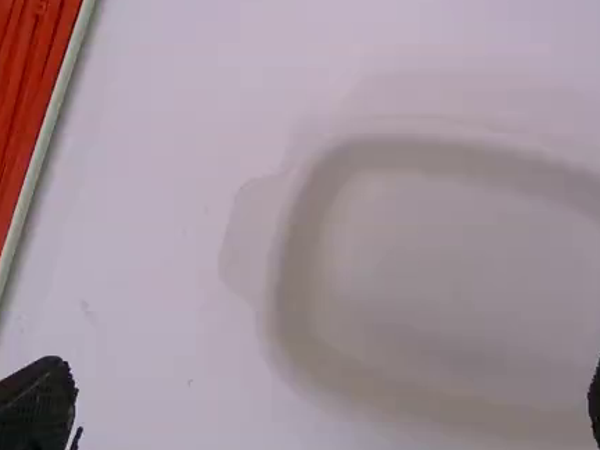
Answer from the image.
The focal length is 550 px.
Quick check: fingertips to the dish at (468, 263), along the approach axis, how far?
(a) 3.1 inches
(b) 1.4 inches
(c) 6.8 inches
c
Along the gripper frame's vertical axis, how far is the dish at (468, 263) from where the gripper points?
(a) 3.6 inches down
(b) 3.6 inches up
a
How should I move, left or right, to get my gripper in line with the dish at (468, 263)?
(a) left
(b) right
b
